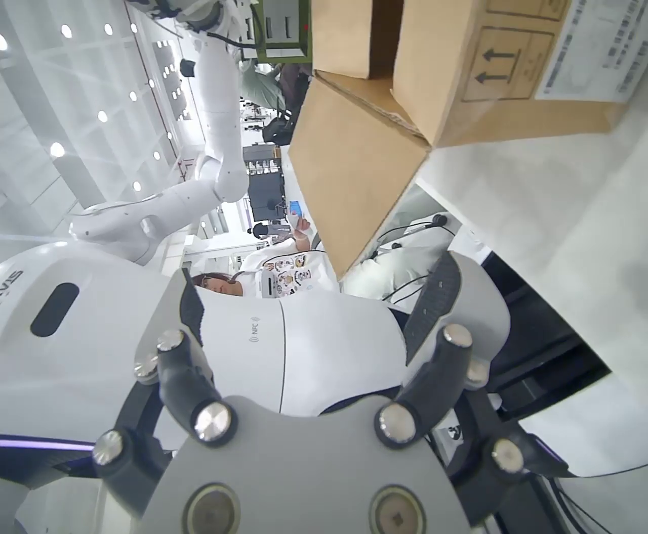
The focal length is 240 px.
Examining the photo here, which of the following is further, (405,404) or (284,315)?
(284,315)

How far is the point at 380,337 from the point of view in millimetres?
363

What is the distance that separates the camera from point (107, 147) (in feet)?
14.414

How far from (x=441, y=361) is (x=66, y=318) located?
0.357 m

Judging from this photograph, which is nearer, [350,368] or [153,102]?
[350,368]

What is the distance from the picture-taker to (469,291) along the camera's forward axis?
3.07 inches

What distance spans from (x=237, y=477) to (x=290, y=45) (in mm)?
1970

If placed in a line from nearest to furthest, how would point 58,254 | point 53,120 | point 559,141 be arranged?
point 559,141 → point 58,254 → point 53,120

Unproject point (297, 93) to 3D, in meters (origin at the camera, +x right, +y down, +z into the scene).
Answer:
(-0.149, -1.532, 2.181)

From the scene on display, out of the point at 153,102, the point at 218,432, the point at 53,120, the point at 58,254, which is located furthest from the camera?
the point at 153,102

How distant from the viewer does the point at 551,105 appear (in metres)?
0.134

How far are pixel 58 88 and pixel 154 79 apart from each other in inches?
92.98

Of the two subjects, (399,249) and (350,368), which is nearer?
(350,368)

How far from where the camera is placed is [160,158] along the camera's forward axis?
579.7 centimetres

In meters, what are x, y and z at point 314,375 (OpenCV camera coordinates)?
(0.000, 0.148, 0.305)

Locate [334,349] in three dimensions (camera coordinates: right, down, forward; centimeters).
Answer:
(2.7, 12.1, 32.4)

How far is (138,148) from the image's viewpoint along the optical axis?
5141 millimetres

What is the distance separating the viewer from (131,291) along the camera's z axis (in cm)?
30.8

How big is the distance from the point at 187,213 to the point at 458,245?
683 millimetres

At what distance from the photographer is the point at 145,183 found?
536.4 cm

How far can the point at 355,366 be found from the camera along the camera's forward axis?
317 millimetres

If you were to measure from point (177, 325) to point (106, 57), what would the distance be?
6.893 metres

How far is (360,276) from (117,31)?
705.9 cm
